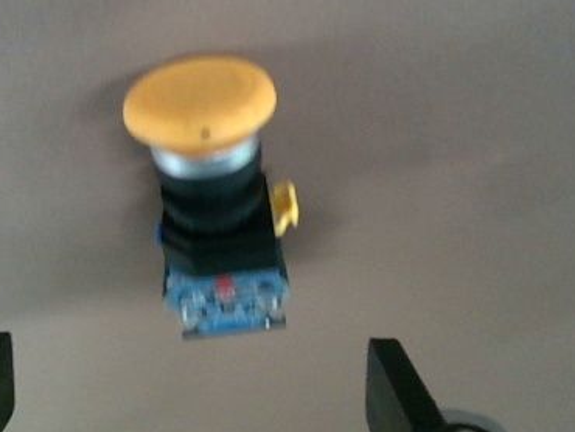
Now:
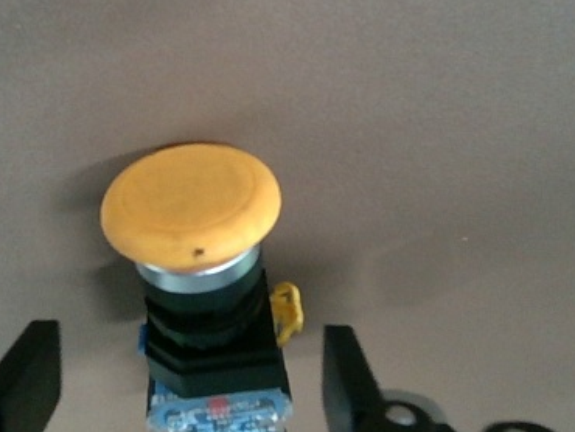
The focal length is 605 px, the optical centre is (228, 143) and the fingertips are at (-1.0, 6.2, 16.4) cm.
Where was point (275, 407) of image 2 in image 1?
[275, 291]
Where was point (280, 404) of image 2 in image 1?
[279, 288]
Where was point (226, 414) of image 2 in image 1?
[231, 295]
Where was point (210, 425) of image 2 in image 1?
[218, 307]
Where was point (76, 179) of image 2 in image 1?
[100, 90]
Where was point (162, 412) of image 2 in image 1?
[176, 295]
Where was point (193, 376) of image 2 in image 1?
[202, 257]
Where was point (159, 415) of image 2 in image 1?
[173, 298]
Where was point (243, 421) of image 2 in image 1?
[246, 304]
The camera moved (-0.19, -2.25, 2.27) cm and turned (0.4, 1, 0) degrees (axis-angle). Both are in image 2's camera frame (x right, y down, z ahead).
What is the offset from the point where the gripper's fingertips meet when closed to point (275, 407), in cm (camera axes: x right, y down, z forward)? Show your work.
In image 1: (275, 291)
Lens distortion: small
With the camera's turn undone = (275, 291) rotated by (-0.4, -1, 0) degrees = (264, 295)
Disparity in y = 295 − 407 = -112 px
Pixels from centre = 295 − 143 = 152 px
Depth = (focal length × move down − pixels from centre × move ahead) / disparity = (605 × (-2.25) − 152 × 2.27) / (-112) = (-1361.25 − 345.04) / (-112) = -1706.29 / (-112) = 15.2 cm
Right of the camera = (x − centre x) × depth / focal length = (275 − 228) × 15.2 / 605 = 1.2 cm
Down from the camera = (y − centre y) × depth / focal length = (407 − 143) × 15.2 / 605 = 6.6 cm
From the fingertips = (right, down, depth) − fingertips = (1.2, 6.6, 15.2) − (-1.0, 6.2, 16.4) = (2.2, 0.4, -1.2) cm
Between the fingers? maybe
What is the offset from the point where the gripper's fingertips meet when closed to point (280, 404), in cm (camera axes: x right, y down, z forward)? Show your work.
In image 1: (279, 288)
Lens distortion: small
With the camera's turn undone = (279, 288) rotated by (-0.4, -1, 0) degrees = (268, 292)
Disparity in y = 292 − 404 = -112 px
Pixels from centre = 292 − 143 = 149 px
Depth = (focal length × move down − pixels from centre × move ahead) / disparity = (605 × (-2.25) − 149 × 2.27) / (-112) = (-1361.25 − 338.23) / (-112) = -1699.48 / (-112) = 15.2 cm
Right of the camera = (x − centre x) × depth / focal length = (280 − 228) × 15.2 / 605 = 1.3 cm
Down from the camera = (y − centre y) × depth / focal length = (404 − 143) × 15.2 / 605 = 6.6 cm
From the fingertips = (right, down, depth) − fingertips = (1.3, 6.6, 15.2) − (-1.0, 6.2, 16.4) = (2.3, 0.4, -1.2) cm
Between the fingers? maybe
